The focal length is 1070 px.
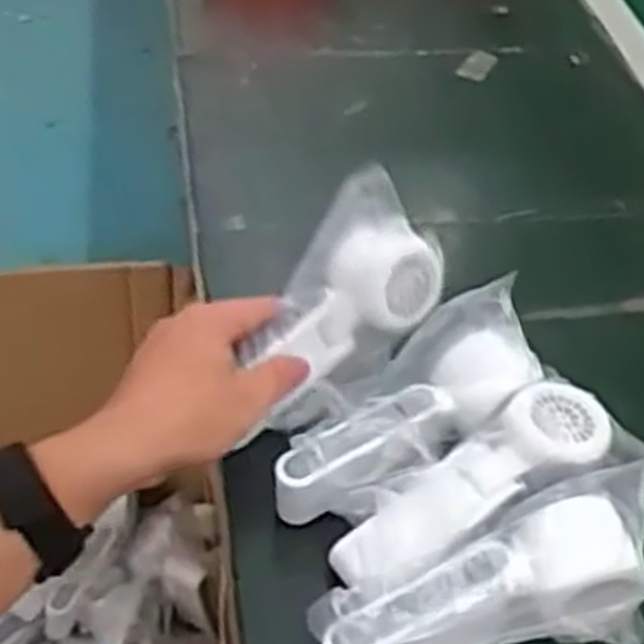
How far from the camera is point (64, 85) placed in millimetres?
2167

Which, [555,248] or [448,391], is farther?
[555,248]

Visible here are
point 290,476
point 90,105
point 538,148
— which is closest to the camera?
point 290,476

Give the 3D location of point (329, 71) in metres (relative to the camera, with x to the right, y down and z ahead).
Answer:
(0.006, -0.214, 0.903)

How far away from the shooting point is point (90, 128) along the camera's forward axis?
2045 millimetres

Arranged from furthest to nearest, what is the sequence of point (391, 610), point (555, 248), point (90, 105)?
point (90, 105) > point (555, 248) > point (391, 610)

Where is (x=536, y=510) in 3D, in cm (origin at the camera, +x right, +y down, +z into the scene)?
(10.7, 9.4, 53.4)

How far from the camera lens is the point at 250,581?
568mm

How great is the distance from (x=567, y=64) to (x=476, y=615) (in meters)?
0.590

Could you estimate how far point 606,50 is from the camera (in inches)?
37.64

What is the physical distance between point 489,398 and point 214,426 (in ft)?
0.509

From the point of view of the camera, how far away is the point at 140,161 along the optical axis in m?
1.936

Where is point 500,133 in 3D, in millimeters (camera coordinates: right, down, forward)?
(149, -158, 878)

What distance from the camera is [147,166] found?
1.924m

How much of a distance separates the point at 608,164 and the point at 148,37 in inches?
64.49

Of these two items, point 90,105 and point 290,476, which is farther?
point 90,105

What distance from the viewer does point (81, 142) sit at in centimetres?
203.9

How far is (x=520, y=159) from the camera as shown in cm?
85.2

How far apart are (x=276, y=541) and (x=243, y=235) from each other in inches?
10.43

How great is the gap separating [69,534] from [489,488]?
20.7 cm

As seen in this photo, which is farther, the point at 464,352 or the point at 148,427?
the point at 464,352

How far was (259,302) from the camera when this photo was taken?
597 mm

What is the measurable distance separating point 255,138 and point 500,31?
30.0cm
